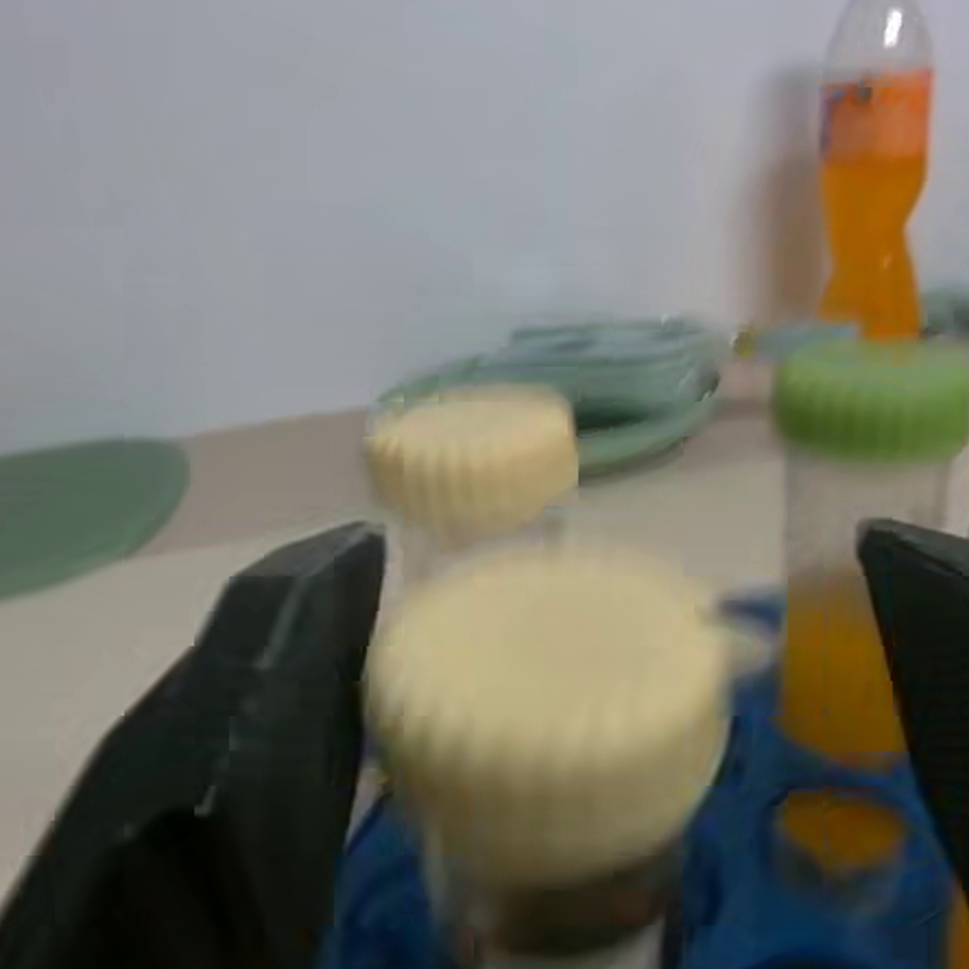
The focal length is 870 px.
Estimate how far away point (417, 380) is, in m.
0.54
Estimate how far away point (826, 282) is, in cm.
59.1
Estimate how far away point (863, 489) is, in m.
0.13
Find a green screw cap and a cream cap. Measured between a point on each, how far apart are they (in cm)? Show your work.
Green screw cap: at (852, 400), depth ≈ 12.8 cm
Cream cap: at (546, 690), depth ≈ 8.2 cm
Gap across the image ≈ 5.5 cm
Depth gap = 12.8 − 8.2 = 4.6 cm
Distance = √(gap across the image² + depth gap²) = √(5.5² + 4.6²) = 7.2 cm
